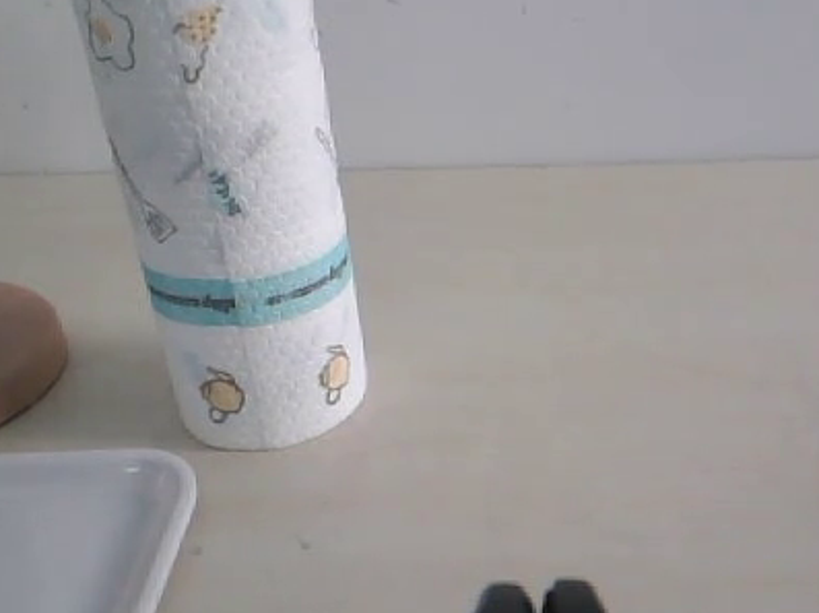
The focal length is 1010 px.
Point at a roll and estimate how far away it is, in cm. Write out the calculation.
Pixel: (199, 19)
Edge pixels: (124, 196), (336, 163)
Span in pixels = sqrt((336 - 124)**2 + (196 - 163)**2) = 215 px
True span ~ 7.7 cm
Distance = focal length * true span / span in pixels = 1010 * 7.7 / 215 = 36.2 cm
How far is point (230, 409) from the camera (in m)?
0.416
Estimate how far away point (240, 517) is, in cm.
39.7
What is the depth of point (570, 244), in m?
0.573
